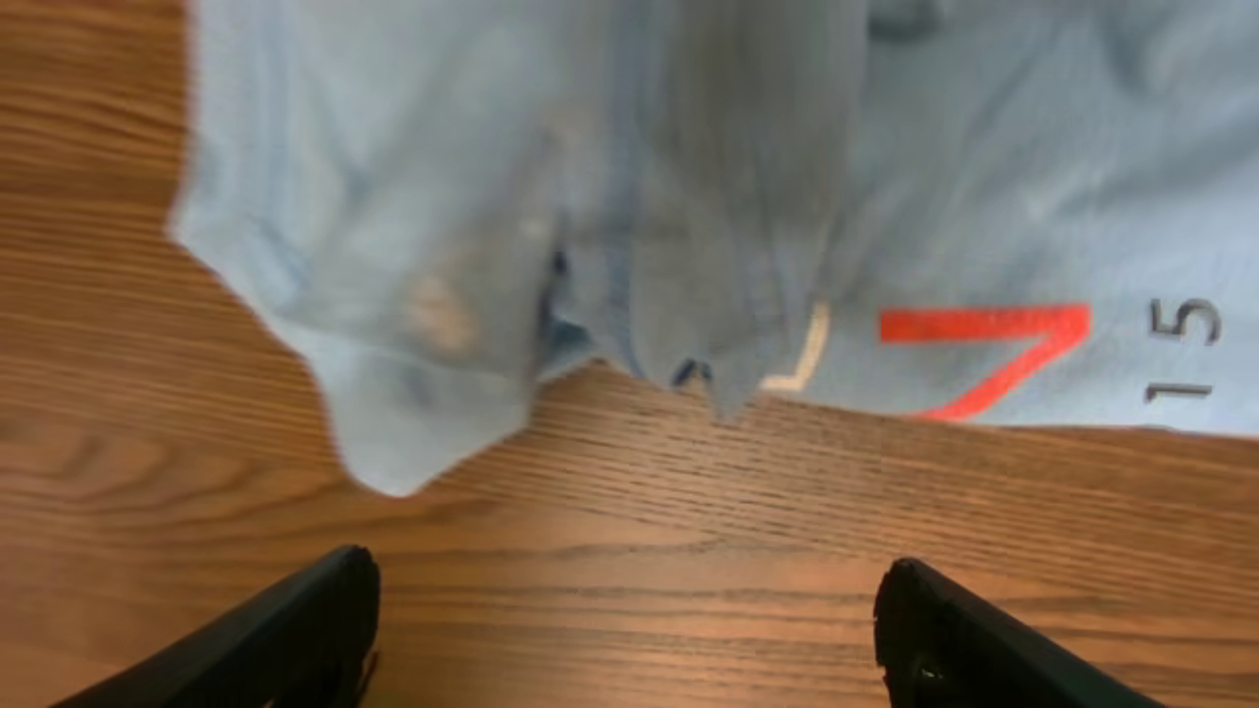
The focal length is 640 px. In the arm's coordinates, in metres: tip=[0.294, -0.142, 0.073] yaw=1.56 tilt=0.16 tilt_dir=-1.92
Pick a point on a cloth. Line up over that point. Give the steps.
Cloth: at (876, 205)
Where the gripper would land: (676, 363)
Gap right in the picture ≈ 0.045 m
Gap up in the picture ≈ 0.044 m
Picture right, in the arm's axes = (cos(yaw), sin(yaw)) = (cos(1.56), sin(1.56)) = (0.011, 1.000)
Picture up, in the arm's axes = (-sin(yaw), cos(yaw)) = (-1.000, 0.011)
Move = gap right × picture right + gap up × picture up = 0.045 × (0.011, 1.000) + 0.044 × (-1.000, 0.011) = (-0.044, 0.045) m
Target = tip + move = (0.294, -0.142) + (-0.044, 0.045) = (0.250, -0.097) m
Length of the move = √((-0.044)² + 0.045²) = 0.063 m
Already lined up (within 0.02 m)? 0.063 ≥ 0.02, so no
